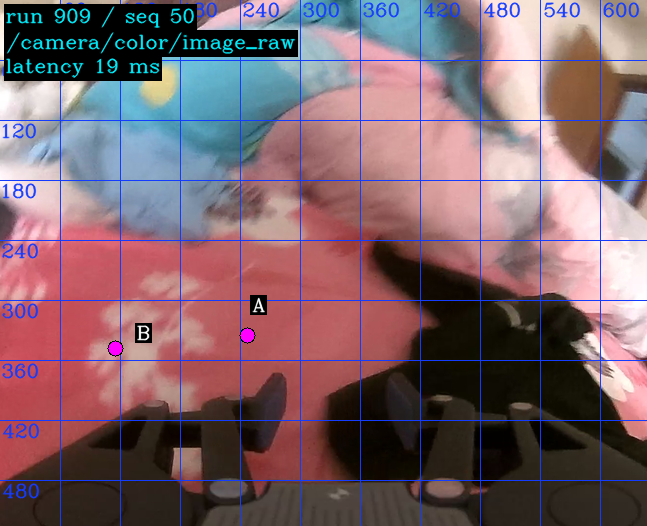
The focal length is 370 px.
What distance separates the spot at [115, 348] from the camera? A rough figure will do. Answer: Around 175 mm.
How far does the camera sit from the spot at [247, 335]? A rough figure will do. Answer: Maybe 237 mm.
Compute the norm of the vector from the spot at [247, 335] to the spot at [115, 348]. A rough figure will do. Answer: The distance is about 89 mm.
